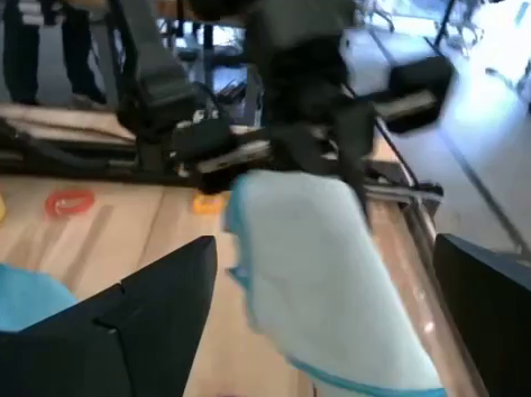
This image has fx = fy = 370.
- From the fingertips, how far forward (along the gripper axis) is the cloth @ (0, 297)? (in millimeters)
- 180 mm
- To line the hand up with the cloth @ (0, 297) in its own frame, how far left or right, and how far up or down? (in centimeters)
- left: 28.4 cm, then down: 15.1 cm
